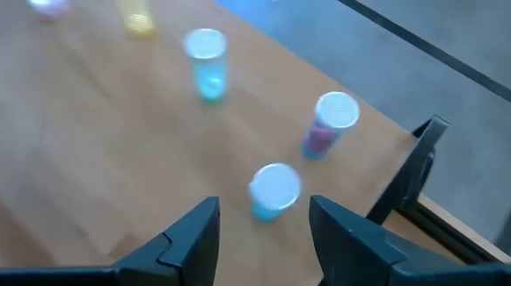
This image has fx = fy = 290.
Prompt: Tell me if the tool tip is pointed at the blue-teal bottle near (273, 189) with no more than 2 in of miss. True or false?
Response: true

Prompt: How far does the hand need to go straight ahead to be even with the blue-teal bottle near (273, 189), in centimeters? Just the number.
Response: 5.4

